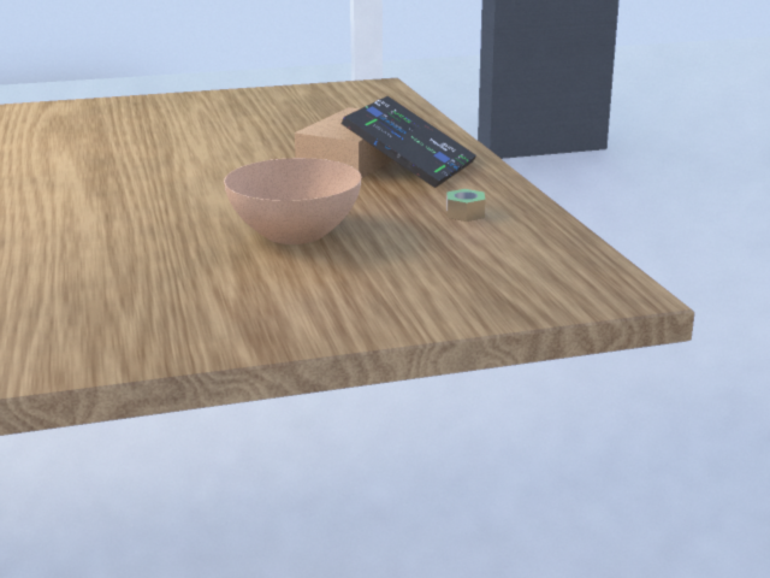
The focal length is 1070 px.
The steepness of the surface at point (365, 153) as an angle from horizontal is 90 deg.
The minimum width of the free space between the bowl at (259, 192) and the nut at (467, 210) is 9.7 cm.
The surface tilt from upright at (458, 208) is 1 deg.
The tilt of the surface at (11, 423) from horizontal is 90 deg.
